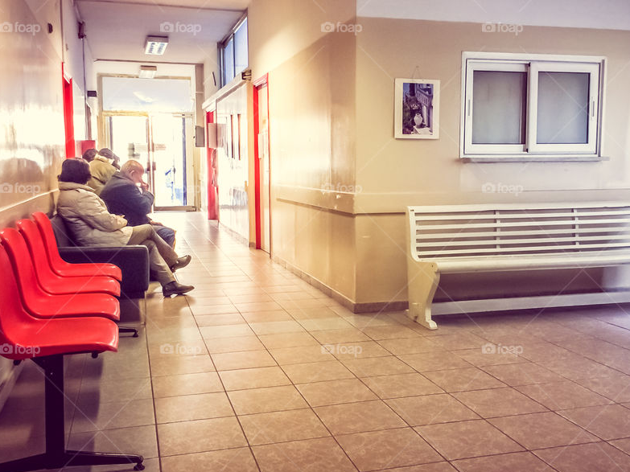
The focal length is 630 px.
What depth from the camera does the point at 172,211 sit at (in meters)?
15.7

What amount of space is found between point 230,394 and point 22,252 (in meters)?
1.24

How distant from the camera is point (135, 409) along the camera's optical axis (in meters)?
3.14

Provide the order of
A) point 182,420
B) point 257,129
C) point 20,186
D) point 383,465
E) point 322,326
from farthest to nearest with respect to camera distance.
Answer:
point 257,129, point 322,326, point 20,186, point 182,420, point 383,465

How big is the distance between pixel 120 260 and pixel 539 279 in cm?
341

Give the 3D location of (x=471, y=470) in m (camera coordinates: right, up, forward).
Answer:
(0.61, -0.92, 2.49)

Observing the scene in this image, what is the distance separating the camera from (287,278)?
6544 millimetres

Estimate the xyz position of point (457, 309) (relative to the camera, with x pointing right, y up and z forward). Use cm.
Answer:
(110, -57, 488)

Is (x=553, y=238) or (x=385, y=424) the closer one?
(x=385, y=424)

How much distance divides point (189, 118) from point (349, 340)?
12.5m

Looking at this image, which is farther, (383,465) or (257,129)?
(257,129)

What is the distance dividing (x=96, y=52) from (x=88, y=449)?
37.2ft

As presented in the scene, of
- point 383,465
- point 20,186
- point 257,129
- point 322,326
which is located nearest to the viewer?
point 383,465

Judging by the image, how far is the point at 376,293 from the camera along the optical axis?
5.08 meters

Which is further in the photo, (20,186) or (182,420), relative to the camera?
(20,186)

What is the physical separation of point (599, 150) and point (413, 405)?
3.36m

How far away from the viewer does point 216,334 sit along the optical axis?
449 cm

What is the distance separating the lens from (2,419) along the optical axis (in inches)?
119

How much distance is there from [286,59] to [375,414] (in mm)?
4741

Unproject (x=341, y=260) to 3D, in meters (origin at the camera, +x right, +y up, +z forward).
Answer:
(0.23, -0.20, 5.34)

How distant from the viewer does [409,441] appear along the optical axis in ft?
9.03

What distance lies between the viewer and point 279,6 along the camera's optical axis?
23.0ft

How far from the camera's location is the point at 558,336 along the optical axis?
14.4ft
